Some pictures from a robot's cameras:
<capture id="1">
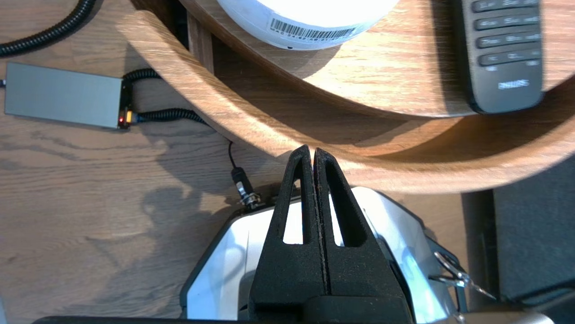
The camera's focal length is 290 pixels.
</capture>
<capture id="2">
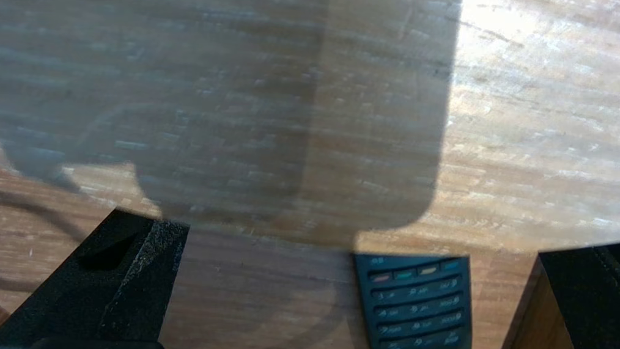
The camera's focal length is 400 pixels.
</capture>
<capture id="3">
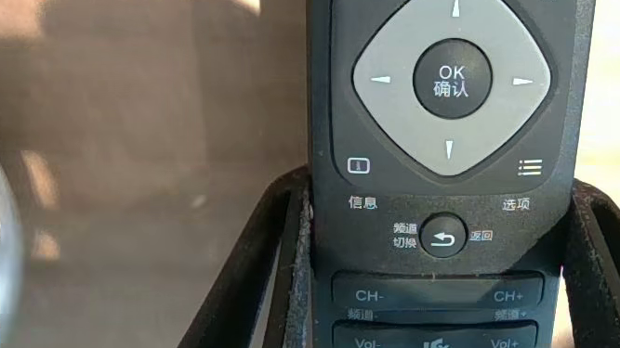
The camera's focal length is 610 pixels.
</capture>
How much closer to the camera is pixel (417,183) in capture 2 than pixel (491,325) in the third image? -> 0.037m
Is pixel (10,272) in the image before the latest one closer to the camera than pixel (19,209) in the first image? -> yes
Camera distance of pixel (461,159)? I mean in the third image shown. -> 0.093m
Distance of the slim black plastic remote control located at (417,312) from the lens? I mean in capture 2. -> 0.170m
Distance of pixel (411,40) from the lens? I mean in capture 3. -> 0.089m
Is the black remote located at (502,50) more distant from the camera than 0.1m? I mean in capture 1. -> yes
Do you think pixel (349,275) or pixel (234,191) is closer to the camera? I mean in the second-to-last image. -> pixel (234,191)
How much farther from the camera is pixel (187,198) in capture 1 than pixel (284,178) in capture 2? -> 0.643m
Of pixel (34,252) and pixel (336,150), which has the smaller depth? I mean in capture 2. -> pixel (336,150)
